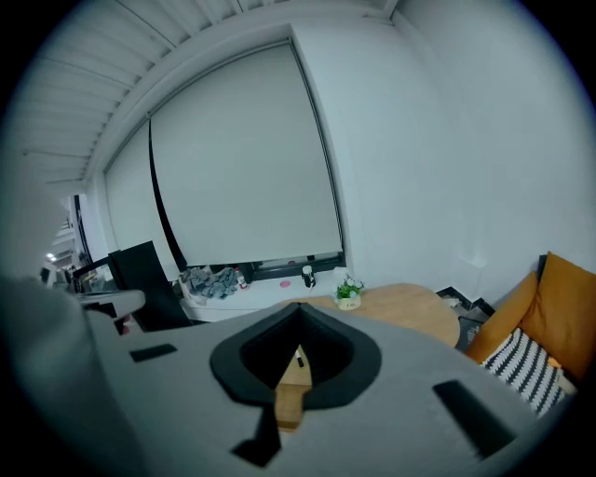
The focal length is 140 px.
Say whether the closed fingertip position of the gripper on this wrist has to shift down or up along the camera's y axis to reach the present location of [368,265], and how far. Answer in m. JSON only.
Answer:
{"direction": "down", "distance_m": 0.146}

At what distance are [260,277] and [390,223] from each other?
1.200m

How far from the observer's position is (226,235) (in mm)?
1144

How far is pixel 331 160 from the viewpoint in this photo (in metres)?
0.840

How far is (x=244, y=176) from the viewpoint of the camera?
0.981 m

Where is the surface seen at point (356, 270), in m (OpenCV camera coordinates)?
(0.379, 0.239, 0.888)

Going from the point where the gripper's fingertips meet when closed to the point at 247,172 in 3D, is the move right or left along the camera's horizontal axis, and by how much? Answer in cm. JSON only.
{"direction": "left", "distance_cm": 38.8}

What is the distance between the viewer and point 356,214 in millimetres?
797

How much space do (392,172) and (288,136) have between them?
2.376 ft

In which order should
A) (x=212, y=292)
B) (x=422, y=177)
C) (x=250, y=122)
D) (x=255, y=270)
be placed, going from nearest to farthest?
(x=422, y=177), (x=250, y=122), (x=212, y=292), (x=255, y=270)

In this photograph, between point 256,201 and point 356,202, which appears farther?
point 256,201

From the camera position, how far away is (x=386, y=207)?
75.5 centimetres

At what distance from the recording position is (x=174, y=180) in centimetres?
109.6

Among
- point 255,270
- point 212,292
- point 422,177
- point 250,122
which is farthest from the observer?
point 255,270

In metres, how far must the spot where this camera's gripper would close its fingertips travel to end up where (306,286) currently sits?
1.007

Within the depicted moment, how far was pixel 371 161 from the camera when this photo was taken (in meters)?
0.705

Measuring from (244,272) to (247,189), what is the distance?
2.385 feet

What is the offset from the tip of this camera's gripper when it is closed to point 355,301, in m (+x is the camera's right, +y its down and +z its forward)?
(0.292, 0.288, 0.546)

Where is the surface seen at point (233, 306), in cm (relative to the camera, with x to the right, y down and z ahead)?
(-57.5, 62.4, 107.0)

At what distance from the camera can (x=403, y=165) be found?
67.6 cm

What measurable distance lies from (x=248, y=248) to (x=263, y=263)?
0.510 metres

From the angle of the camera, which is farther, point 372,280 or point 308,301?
point 372,280

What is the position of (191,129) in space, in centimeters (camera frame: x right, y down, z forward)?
(-101.1, -98.2, 92.7)

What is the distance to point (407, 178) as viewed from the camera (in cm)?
69.1

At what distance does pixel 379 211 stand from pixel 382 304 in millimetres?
523

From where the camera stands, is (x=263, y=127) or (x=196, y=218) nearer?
(x=263, y=127)

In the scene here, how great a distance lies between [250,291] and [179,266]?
3.277 ft
